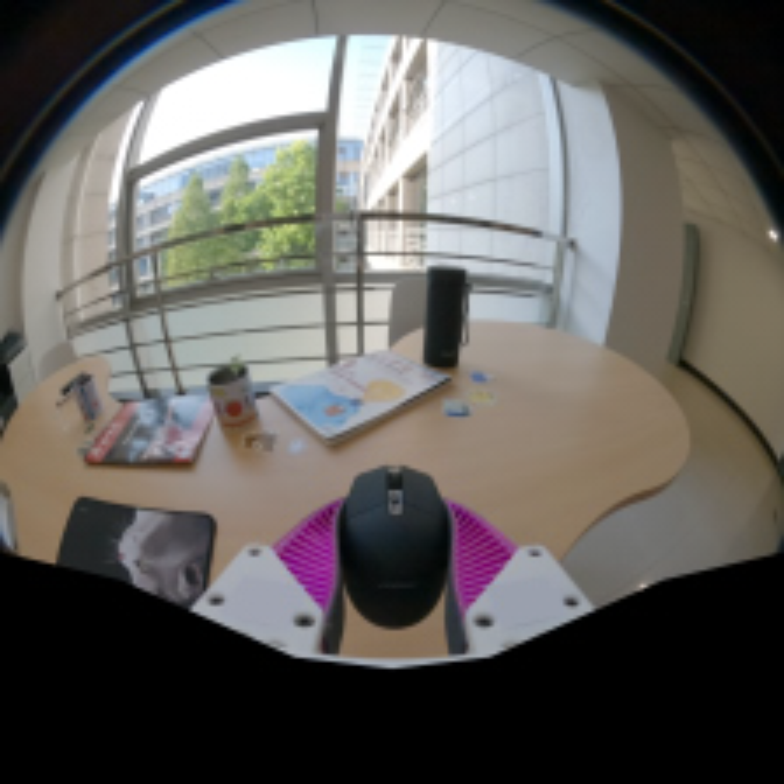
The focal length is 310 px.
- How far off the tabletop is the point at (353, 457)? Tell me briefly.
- It's 0.0 cm up.
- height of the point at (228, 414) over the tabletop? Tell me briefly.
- It's 3.1 cm up.
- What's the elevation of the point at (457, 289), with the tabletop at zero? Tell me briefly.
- Its height is 17.1 cm.
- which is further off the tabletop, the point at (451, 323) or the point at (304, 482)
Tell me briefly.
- It's the point at (451, 323).
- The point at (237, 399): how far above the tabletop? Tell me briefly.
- It's 5.3 cm up.
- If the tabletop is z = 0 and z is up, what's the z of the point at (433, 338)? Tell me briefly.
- It's 6.3 cm up.
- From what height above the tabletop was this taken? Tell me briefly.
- It's 27.9 cm up.
